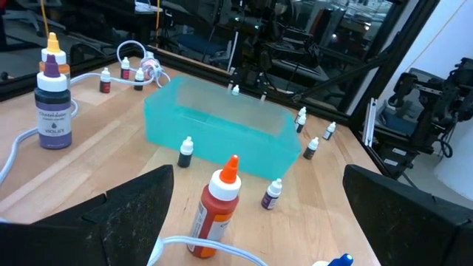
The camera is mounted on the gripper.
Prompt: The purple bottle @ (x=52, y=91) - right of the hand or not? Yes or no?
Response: no

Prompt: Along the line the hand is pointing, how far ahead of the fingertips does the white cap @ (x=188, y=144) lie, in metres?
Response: around 0.223 m

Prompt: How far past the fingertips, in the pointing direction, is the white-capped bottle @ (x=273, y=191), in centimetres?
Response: around 18.3 cm

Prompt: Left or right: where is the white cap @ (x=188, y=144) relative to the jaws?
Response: left

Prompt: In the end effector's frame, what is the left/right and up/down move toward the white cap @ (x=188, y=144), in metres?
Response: left: 0.084 m, down: 0.074 m

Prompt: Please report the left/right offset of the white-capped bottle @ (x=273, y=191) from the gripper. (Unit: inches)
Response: right: 1.4 in

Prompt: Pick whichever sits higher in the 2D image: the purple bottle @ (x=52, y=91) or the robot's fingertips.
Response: the purple bottle @ (x=52, y=91)

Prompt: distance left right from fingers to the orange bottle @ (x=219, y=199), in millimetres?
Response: left: 28 mm

